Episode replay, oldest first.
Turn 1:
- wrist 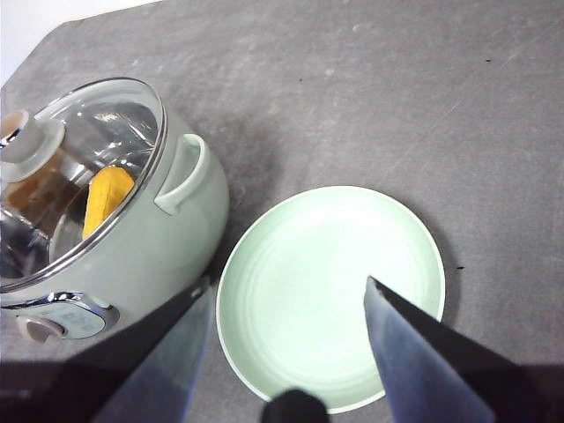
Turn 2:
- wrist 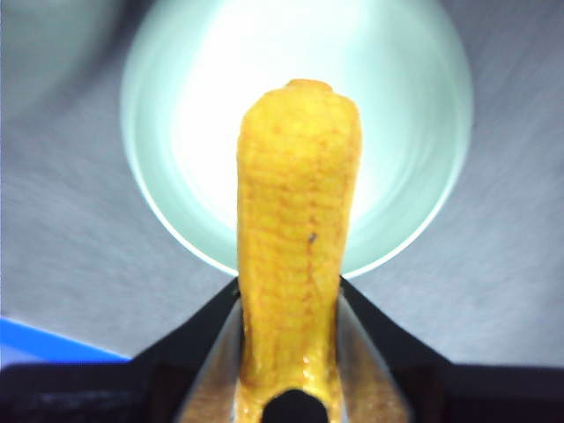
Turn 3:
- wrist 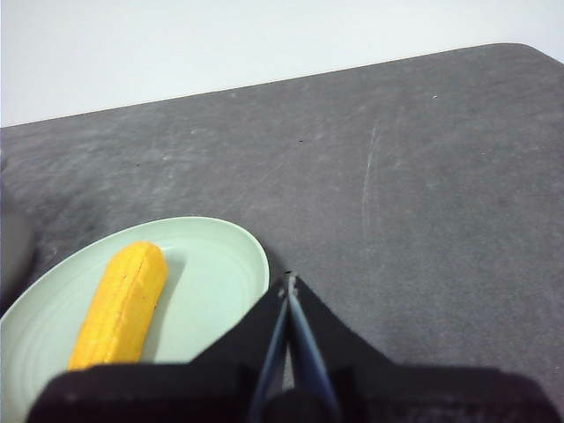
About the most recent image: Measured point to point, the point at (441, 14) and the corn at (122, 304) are 671 mm apart.
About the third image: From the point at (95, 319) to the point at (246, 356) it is 208 mm.
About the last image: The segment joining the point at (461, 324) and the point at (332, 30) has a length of 588 mm.
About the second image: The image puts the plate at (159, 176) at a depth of 246 mm.
